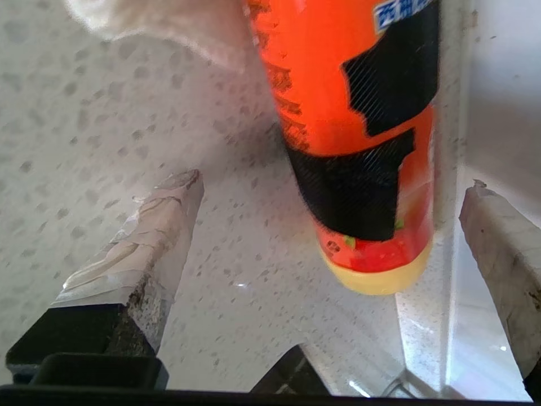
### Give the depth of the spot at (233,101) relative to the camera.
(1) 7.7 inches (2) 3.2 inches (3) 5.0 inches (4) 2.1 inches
3

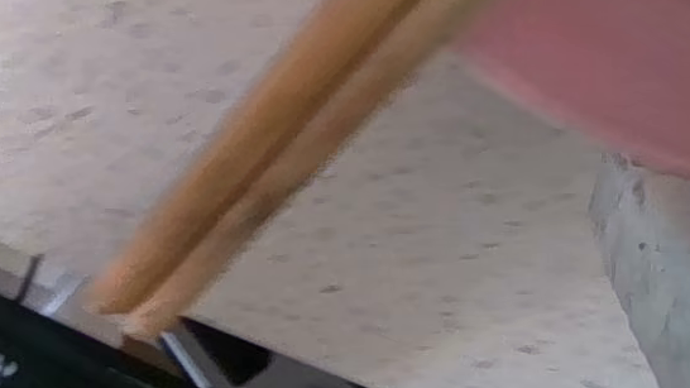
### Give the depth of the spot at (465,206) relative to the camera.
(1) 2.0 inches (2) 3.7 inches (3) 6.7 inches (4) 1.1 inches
3

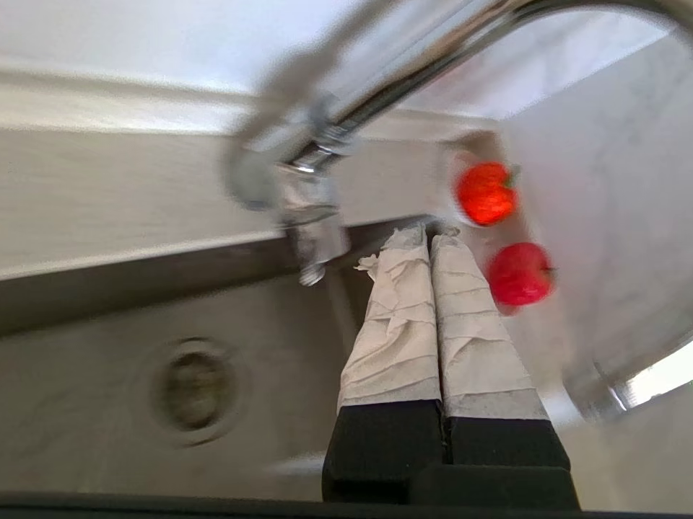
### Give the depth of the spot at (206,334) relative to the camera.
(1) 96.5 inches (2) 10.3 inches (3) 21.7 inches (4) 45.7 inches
3

